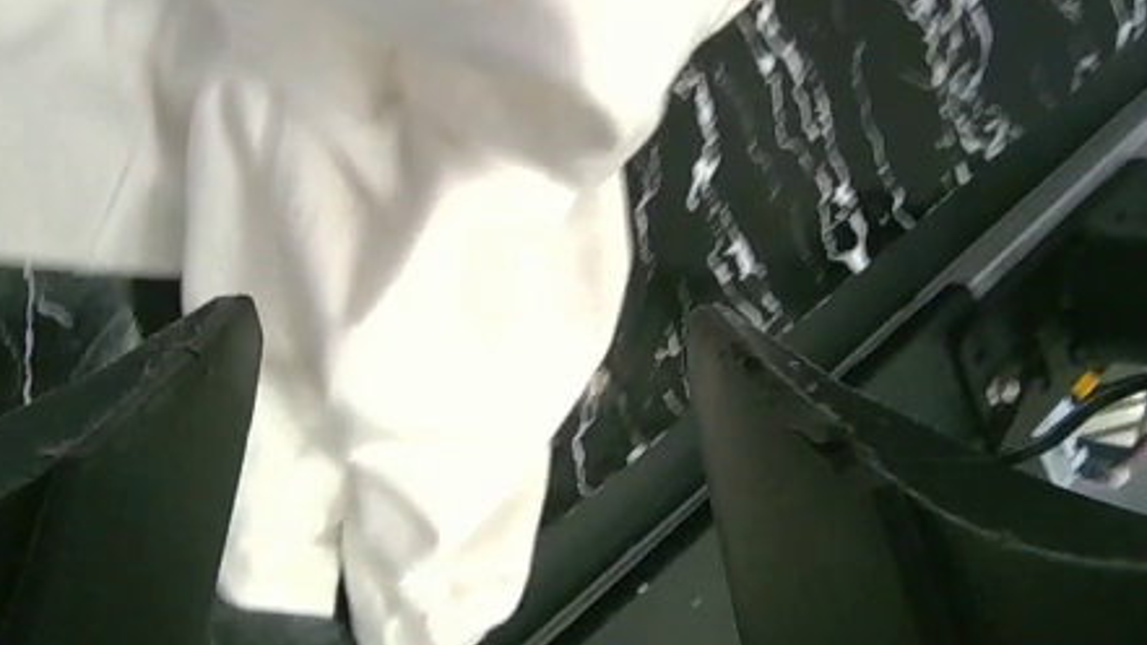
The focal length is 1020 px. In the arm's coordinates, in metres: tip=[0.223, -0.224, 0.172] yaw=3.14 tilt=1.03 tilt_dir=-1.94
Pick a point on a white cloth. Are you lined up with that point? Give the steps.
White cloth: pixel (329, 37)
Going straight down, the gripper lands at: (181, 288)
Gap right in the image: about 0.020 m
Gap up in the image: about 0.065 m
Image right, in the arm's axes = (cos(yaw), sin(yaw)) = (cos(3.14), sin(3.14)) = (-1.000, 0.002)
Image up, in the arm's axes = (-sin(yaw), cos(yaw)) = (-0.002, -1.000)
Move = gap right * image right + gap up * image up = 0.020 * (-1.000, 0.002) + 0.065 * (-0.002, -1.000) = (-0.020, -0.065) m
Goal = tip + move = (0.223, -0.224) + (-0.020, -0.065) = (0.203, -0.289) m
Length of the move = sqrt((-0.020)^2 + (-0.065)^2) = 0.068 m
Lined up (within 0.02 m)? 0.068 >= 0.02, so no
